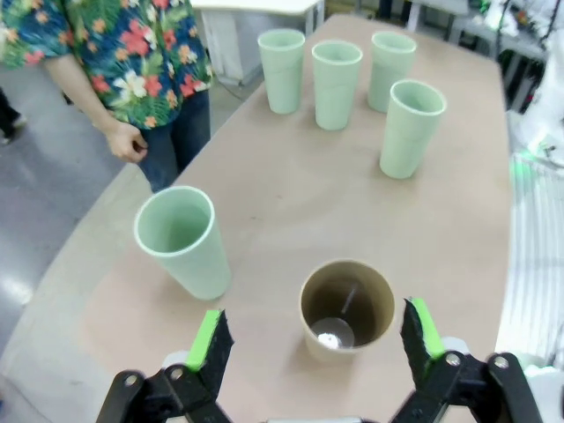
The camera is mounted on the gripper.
Is the camera closer to the brown cup at [345, 300] than to pixel [7, 196]?
Yes
Is the camera closer to pixel [382, 226] than to pixel [327, 333]?
No
Is the camera closer to pixel [51, 180] than to pixel [18, 97]?
Yes
Is the camera closer to pixel [268, 160] than to pixel [163, 168]?
Yes
Between pixel [163, 168] and the brown cup at [345, 300], how far is it?
777 mm
